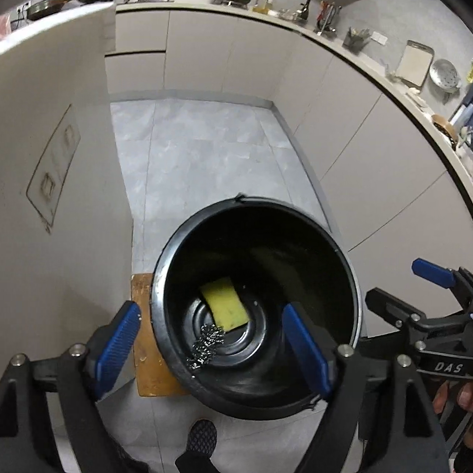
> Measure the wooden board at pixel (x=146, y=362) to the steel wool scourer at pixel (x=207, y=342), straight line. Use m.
~0.124 m
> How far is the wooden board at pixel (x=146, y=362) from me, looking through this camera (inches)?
~14.6 in
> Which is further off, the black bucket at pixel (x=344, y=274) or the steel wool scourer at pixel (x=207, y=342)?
the steel wool scourer
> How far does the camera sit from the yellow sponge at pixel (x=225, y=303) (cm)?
~41.1 cm
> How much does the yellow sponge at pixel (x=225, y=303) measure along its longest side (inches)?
~3.9 in
